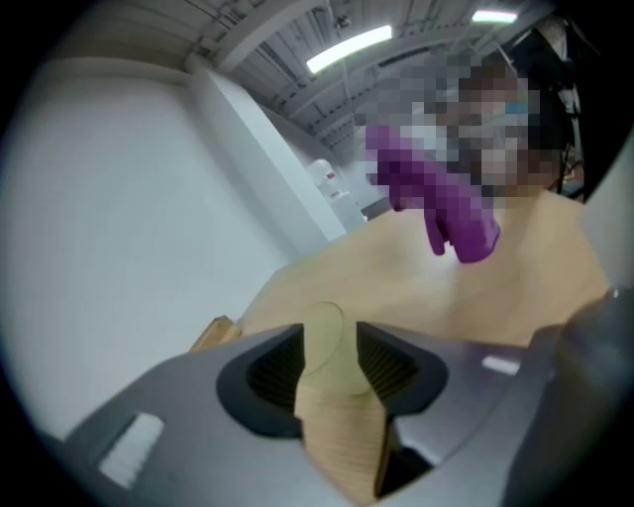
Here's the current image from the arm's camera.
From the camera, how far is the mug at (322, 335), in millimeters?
231 millimeters

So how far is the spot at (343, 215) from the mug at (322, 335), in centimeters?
140.7 centimeters

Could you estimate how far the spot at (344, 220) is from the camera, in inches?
60.9 inches

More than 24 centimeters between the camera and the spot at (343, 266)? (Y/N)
Y

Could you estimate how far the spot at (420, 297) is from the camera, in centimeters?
18.4 centimeters

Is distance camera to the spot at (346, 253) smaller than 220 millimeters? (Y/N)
N

